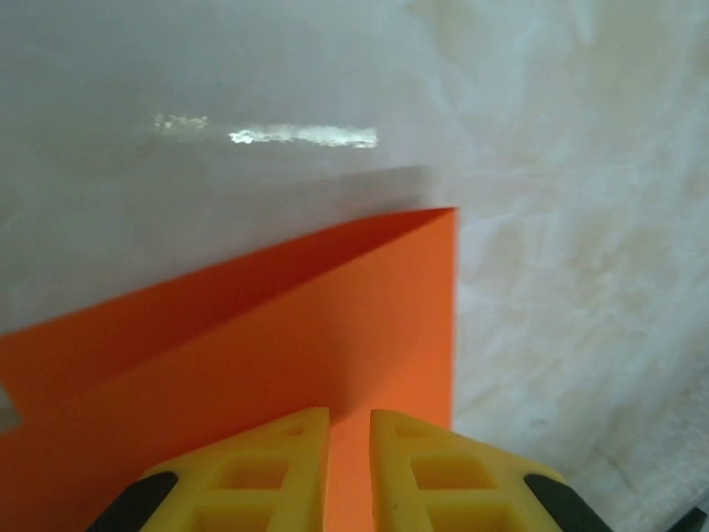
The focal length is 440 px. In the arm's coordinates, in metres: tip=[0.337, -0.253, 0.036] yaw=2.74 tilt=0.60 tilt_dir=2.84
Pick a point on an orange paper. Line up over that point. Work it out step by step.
Orange paper: pixel (334, 318)
Where the gripper would land: (342, 420)
Error right in the picture ≈ -0.001 m
Error up in the picture ≈ 0.026 m
Picture right, in the arm's axes = (cos(yaw), sin(yaw)) = (cos(2.74), sin(2.74)) = (-0.920, 0.391)
Picture up, in the arm's axes = (-sin(yaw), cos(yaw)) = (-0.391, -0.920)
Move = error right × picture right + error up × picture up = -0.001 × (-0.920, 0.391) + 0.026 × (-0.391, -0.920) = (-0.009, -0.024) m
Goal = tip + move = (0.337, -0.253) + (-0.009, -0.024) = (0.328, -0.277) m
Length of the move = √((-0.009)² + (-0.024)²) = 0.026 m
Already lined up (within 0.02 m)? 0.026 ≥ 0.02, so no
